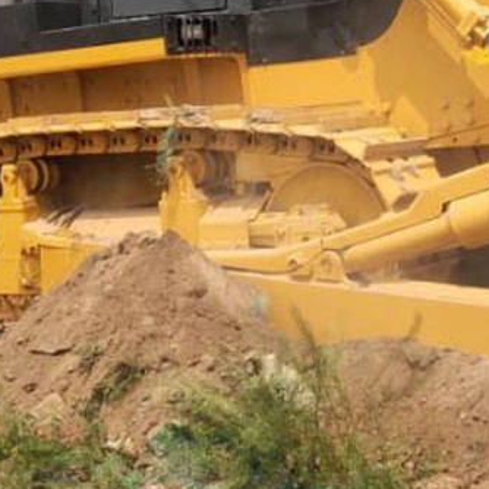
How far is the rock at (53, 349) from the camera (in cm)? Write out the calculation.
Edges: (29, 349), (72, 349)
True size ≈ 19.5 cm
Size in pixels = 72 - 29 = 43 px
Focal length ≈ 1410 px
Depth = focal length * true size / size in pixels = 1410 * 19.5 / 43 = 639.4 cm
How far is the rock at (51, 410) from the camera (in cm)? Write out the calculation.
Edges: (30, 410), (68, 410)
True size ≈ 16.0 cm
Size in pixels = 68 - 30 = 38 px
Depth = focal length * true size / size in pixels = 1410 * 16.0 / 38 = 593.7 cm
